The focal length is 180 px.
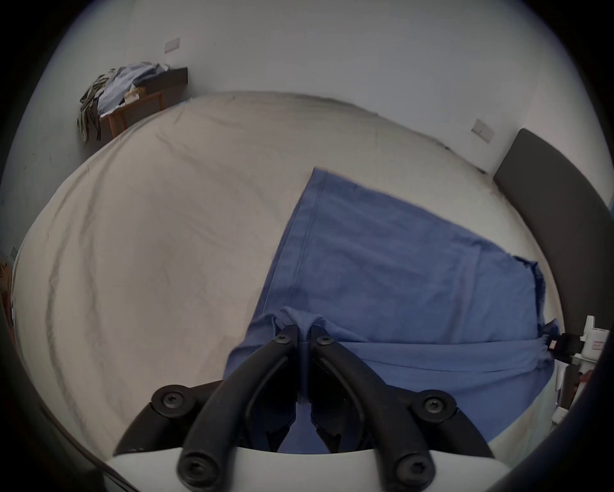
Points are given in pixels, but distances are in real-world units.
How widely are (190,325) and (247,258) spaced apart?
75mm

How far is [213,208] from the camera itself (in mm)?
186

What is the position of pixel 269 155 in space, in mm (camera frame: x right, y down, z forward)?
(-64, -153, 275)

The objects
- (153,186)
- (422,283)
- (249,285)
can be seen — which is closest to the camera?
(249,285)

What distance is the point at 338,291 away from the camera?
0.150 meters

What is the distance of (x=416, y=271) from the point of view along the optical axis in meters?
0.176

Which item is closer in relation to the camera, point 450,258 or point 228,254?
point 228,254

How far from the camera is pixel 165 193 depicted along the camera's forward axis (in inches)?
7.48

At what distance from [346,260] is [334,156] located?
228 mm

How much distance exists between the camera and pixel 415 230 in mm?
217

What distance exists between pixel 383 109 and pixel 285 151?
916 millimetres

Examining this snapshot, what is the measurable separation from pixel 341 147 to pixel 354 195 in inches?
7.10

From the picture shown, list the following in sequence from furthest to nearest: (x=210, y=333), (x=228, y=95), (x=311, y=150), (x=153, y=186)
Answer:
(x=228, y=95) → (x=311, y=150) → (x=153, y=186) → (x=210, y=333)

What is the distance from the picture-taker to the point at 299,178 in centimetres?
24.3

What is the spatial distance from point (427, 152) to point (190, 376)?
80.8 centimetres

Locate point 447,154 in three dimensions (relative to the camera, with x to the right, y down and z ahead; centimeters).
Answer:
(70.4, -46.7, 65.7)

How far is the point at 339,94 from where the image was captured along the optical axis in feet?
2.562

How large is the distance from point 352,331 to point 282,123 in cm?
47.9

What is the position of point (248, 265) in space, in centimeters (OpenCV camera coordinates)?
(-5.1, 1.5, 15.2)

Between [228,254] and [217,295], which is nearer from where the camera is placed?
[217,295]

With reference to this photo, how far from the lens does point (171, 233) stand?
0.157 metres

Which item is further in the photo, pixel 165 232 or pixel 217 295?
pixel 165 232

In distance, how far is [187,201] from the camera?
187 mm
